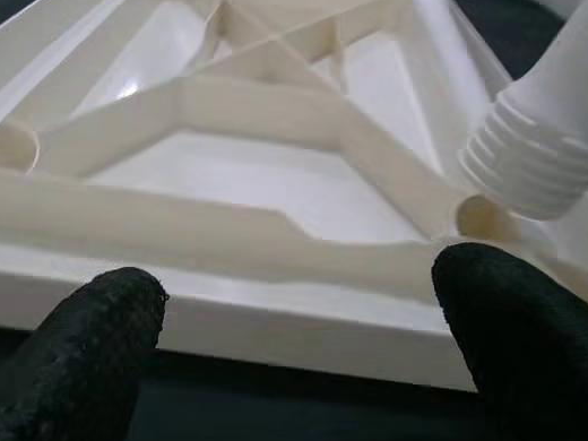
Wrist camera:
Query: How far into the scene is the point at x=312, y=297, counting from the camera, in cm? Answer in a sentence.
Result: Along the camera's viewing axis, the point at x=312, y=297 is 16.2 centimeters out.
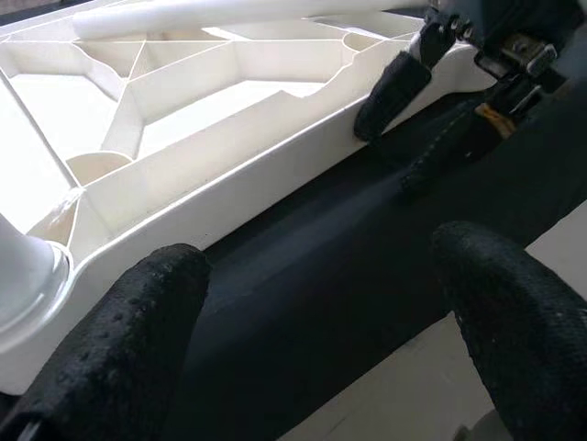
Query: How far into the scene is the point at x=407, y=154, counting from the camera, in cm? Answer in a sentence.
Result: Along the camera's viewing axis, the point at x=407, y=154 is 22.8 centimeters out.
